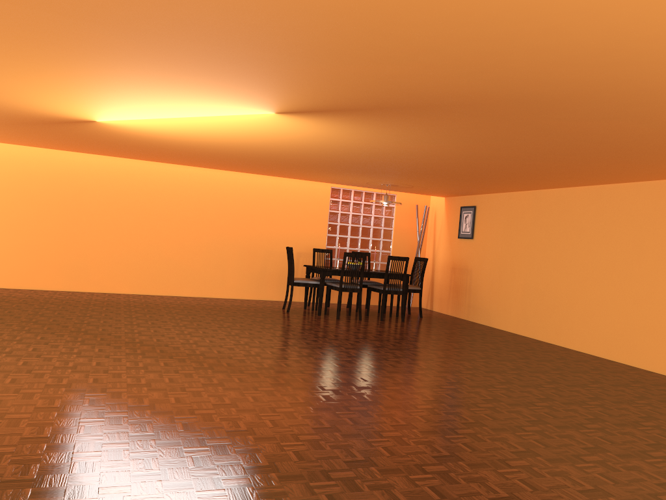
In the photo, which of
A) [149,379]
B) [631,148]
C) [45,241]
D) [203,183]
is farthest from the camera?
[203,183]

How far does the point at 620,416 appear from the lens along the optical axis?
3515 mm

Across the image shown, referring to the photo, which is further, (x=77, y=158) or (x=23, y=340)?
(x=77, y=158)

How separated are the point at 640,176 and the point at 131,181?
19.2 feet

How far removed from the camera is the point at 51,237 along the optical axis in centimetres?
722

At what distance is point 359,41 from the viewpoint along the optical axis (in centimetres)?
231

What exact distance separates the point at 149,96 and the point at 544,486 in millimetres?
3041

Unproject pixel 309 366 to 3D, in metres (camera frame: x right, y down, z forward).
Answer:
(-0.17, 0.84, 4.17)

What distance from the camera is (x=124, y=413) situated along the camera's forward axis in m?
2.78

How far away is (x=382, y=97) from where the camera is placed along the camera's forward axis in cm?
315

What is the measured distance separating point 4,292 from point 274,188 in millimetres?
3598

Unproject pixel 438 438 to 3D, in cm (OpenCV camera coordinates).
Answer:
(51, 92, 281)

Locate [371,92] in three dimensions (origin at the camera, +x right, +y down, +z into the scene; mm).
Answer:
(205, -833, 3060)

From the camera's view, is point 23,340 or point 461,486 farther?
point 23,340

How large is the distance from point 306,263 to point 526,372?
14.2 feet

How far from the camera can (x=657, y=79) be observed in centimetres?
245

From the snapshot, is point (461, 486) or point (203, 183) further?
point (203, 183)

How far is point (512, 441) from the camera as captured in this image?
2866mm

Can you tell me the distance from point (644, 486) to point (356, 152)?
3.42 meters

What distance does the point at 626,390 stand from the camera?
4268mm

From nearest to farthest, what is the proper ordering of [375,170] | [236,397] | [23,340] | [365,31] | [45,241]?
[365,31]
[236,397]
[23,340]
[375,170]
[45,241]

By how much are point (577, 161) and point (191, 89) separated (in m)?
3.07

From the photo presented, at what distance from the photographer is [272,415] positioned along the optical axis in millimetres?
2943
